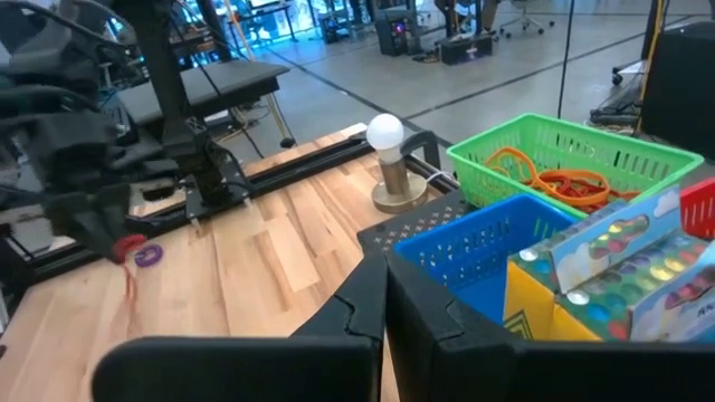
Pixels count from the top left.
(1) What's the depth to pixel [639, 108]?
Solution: It's 225.0 centimetres away.
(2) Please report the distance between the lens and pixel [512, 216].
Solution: The camera is 26.0 centimetres from pixel [512, 216].
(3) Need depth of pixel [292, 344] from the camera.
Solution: 3.4 centimetres from the camera.
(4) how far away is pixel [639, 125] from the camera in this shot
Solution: Depth: 207.7 centimetres.
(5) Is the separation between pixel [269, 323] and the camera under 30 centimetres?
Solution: No.
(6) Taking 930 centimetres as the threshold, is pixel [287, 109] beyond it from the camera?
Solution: No.
